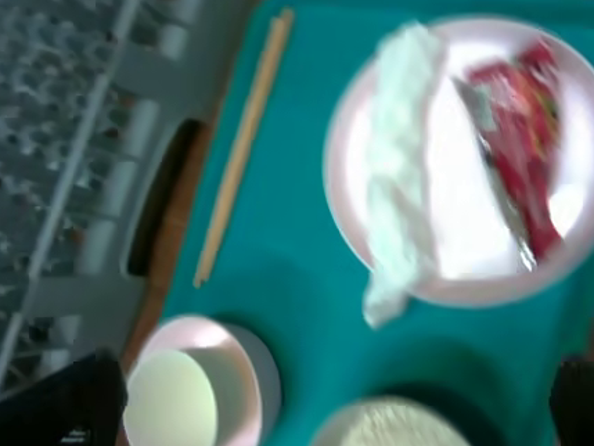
Measured only along the gripper's pointing direction, how far away from the fingertips is the wrapper at pixel [519, 129] in millimetres? Leave out the unit.
200

What tool-frame translation puts the tip on the cup at pixel [180, 399] in millimetres?
left: 96 / down: 149 / forward: 129

Is my end effector aligned on the wrapper at pixel [519, 129] inside 46 millimeters? Yes or no?
No.

What's the horizontal offset of the napkin at pixel [402, 171] from the tool tip in this view in millimetres?
right: 46

